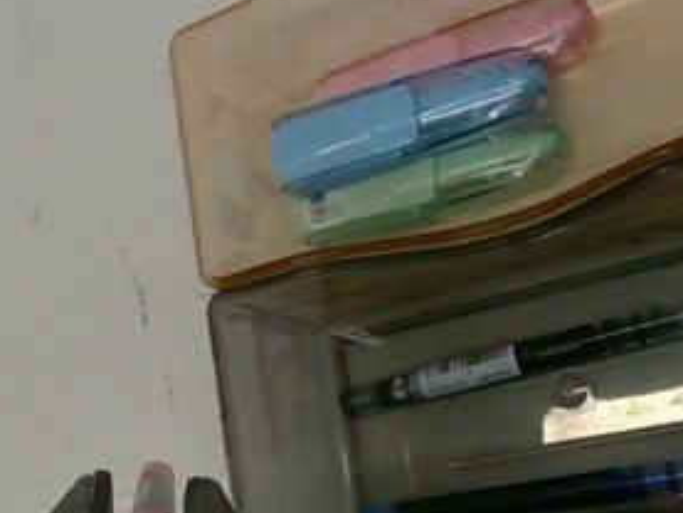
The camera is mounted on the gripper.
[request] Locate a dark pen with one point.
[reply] (538, 356)
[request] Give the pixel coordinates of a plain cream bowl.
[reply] not in the image
